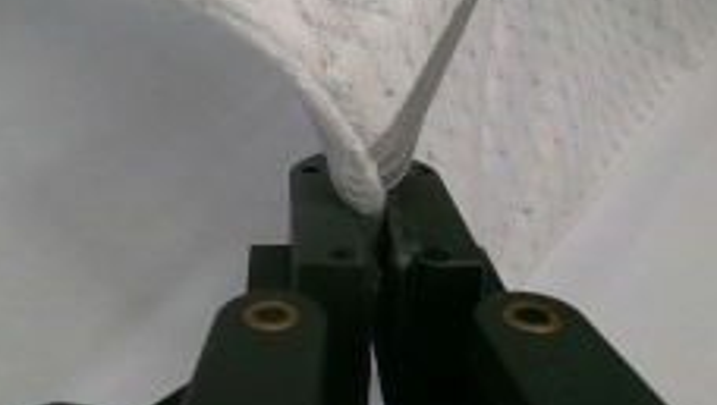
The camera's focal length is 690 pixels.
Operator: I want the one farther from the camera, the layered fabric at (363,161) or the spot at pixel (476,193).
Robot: The spot at pixel (476,193).
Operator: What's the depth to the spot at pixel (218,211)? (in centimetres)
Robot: 13.3 centimetres.
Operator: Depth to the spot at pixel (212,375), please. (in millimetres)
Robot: 65 millimetres.
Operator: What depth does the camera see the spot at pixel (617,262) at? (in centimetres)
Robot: 17.7 centimetres.
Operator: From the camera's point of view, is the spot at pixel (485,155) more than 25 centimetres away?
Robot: No.
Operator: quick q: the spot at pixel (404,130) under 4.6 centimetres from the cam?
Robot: No.
